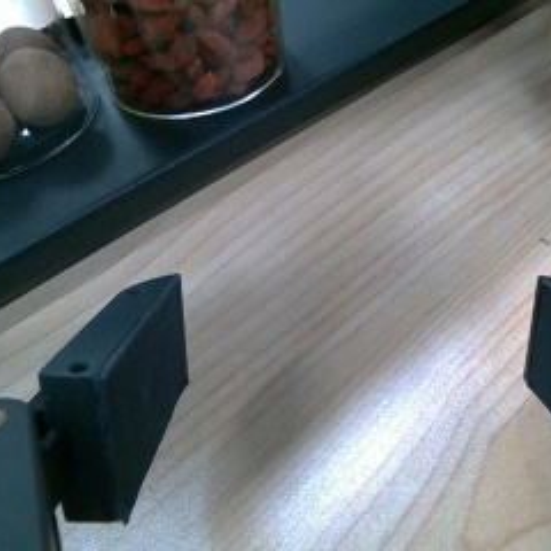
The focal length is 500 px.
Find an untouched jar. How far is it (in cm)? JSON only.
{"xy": [189, 51], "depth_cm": 14.7}
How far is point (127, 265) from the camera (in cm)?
14.9
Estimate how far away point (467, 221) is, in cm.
15.0
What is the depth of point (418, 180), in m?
0.161
